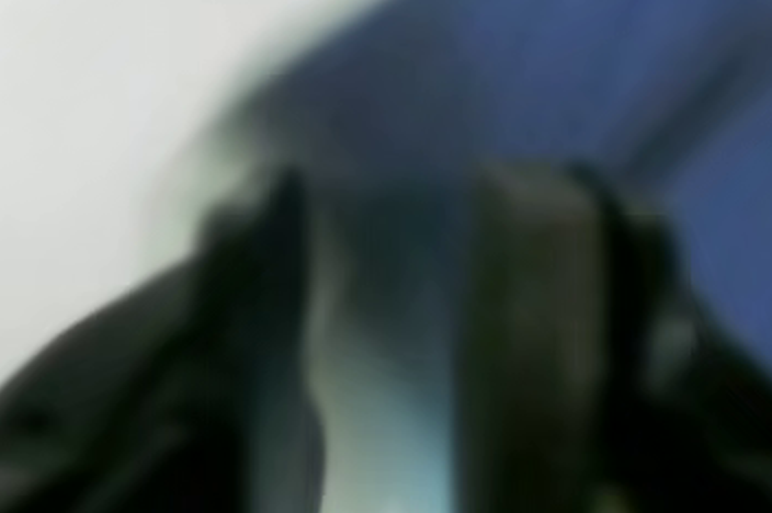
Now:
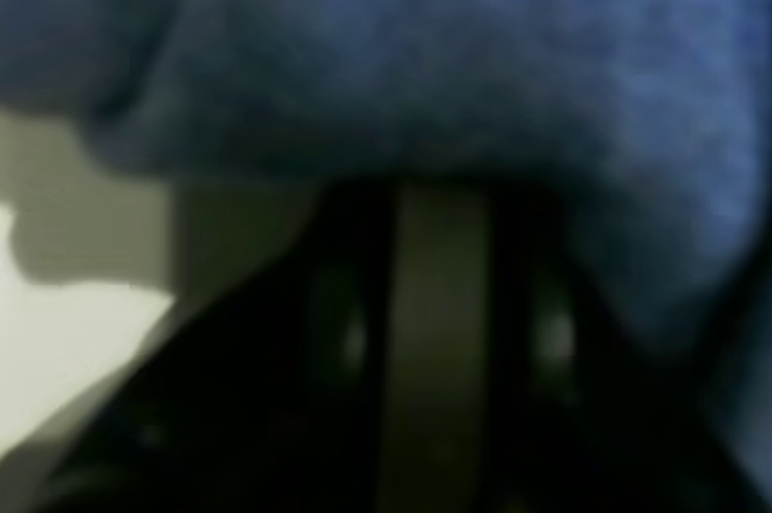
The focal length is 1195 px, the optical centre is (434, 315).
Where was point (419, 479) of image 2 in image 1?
moved
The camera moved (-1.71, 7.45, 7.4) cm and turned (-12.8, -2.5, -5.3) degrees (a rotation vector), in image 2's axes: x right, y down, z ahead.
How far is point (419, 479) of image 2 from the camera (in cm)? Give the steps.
Match in image 1: it moved, so can't triangulate
Depth ≈ 9.6 cm
